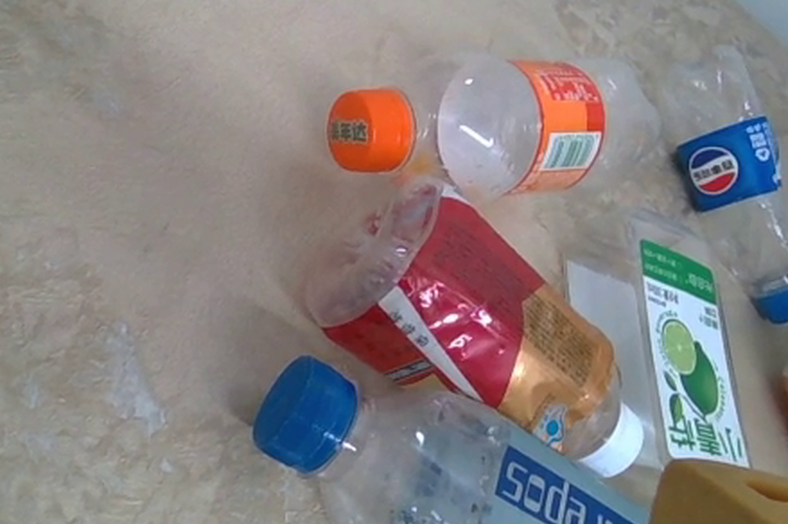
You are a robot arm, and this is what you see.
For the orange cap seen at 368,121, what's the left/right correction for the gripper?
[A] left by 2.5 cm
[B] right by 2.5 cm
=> B
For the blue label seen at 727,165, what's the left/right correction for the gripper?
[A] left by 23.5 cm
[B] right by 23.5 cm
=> B
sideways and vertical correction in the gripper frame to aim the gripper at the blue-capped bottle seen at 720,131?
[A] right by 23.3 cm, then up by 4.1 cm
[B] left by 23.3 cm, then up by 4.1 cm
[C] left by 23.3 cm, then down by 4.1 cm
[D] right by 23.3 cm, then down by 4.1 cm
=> D
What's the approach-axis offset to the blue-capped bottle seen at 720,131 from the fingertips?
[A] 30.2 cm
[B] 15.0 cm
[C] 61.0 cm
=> A
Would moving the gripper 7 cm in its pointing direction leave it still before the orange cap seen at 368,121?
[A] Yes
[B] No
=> A
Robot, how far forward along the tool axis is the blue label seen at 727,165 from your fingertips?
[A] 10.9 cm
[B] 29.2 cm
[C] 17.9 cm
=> B
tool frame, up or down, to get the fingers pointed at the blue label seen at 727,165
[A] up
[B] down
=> B
